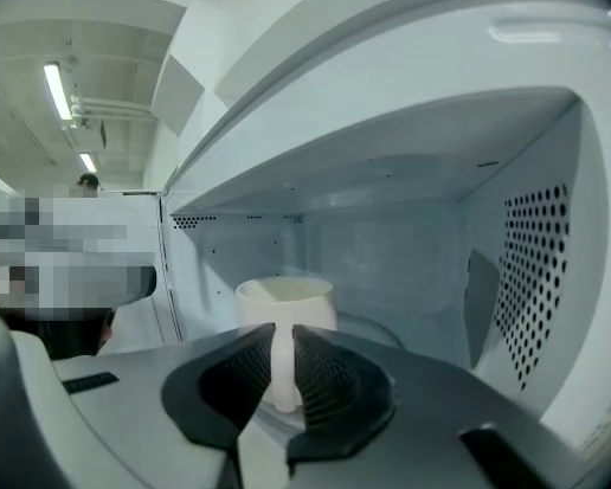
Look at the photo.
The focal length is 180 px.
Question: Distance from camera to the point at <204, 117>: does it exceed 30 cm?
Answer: Yes.

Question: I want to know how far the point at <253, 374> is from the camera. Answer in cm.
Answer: About 8.3 cm from the camera.

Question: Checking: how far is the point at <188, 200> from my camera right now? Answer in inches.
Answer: 4.9 in from the camera.

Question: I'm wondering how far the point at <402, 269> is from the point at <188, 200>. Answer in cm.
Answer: About 29.7 cm, straight-line.

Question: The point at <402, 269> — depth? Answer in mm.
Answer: Depth: 269 mm.

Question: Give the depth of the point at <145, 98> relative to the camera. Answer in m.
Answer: The camera is 1.602 m from the point at <145, 98>.

